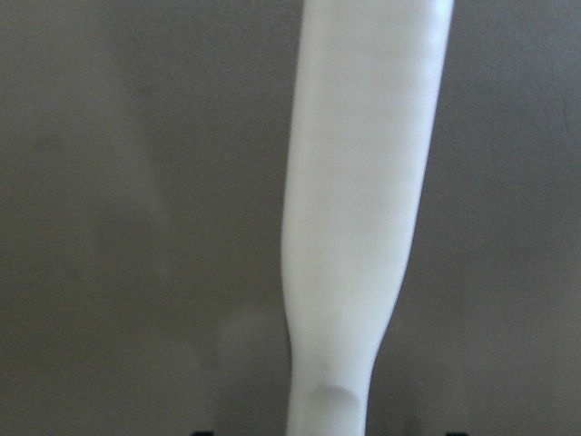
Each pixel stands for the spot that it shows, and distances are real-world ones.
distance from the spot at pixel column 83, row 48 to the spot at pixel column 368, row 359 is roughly 174 mm
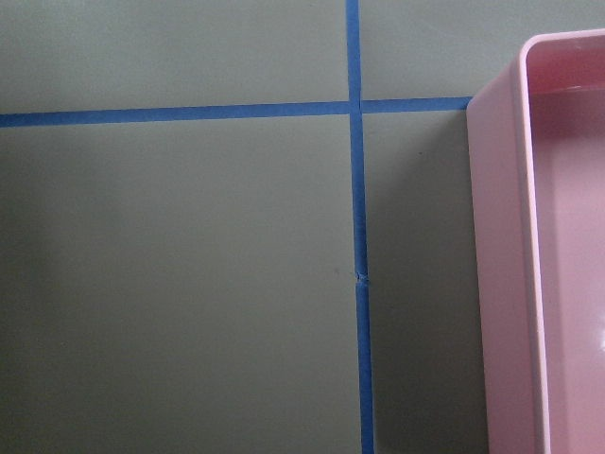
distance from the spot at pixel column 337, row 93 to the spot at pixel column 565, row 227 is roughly 210 mm
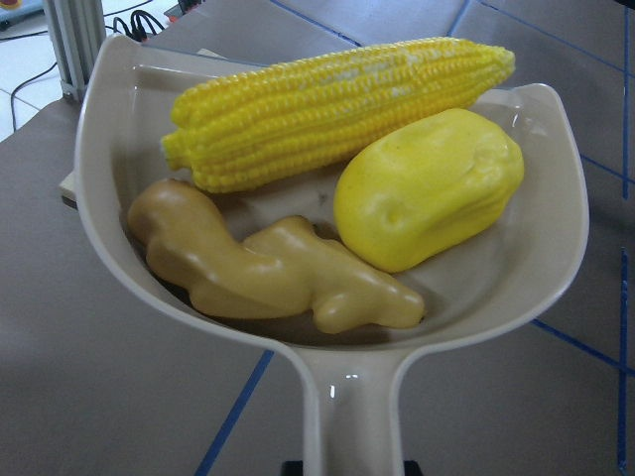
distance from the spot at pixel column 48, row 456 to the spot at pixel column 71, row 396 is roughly 51 mm
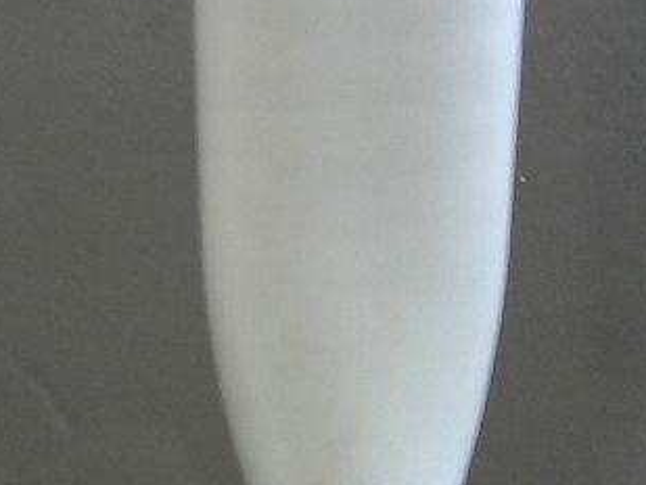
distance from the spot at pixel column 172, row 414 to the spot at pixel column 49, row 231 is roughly 53 mm
